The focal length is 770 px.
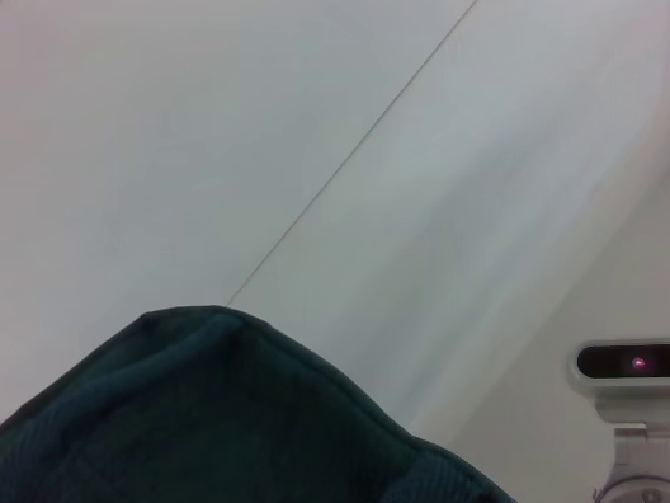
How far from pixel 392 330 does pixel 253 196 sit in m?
0.46

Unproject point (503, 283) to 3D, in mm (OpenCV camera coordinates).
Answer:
(279, 54, 1294)

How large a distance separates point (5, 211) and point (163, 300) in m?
0.19

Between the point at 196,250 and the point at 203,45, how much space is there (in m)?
0.19

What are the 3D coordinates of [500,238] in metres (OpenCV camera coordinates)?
(0.246, -0.020, 1.157)

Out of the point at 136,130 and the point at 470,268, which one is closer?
the point at 136,130

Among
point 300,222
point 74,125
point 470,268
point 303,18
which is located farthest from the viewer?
point 470,268

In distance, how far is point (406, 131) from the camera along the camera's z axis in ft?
2.57

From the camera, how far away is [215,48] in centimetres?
53.4

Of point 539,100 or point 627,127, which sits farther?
point 627,127

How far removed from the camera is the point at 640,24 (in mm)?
1073

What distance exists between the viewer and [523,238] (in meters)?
1.24

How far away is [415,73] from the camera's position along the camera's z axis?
28.80 inches

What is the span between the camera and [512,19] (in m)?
0.81

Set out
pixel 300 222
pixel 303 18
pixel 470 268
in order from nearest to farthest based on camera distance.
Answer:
pixel 303 18 < pixel 300 222 < pixel 470 268

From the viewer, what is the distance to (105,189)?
0.53 m

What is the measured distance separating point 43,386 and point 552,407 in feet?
4.03

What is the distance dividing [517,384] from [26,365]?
4.081 ft

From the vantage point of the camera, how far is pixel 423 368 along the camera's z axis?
125.2 centimetres

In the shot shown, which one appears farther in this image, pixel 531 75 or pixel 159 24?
pixel 531 75

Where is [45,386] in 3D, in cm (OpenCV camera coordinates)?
(-22.8, 10.6, 60.3)

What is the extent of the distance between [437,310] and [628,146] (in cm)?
48.9

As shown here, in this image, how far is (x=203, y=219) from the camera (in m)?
0.63
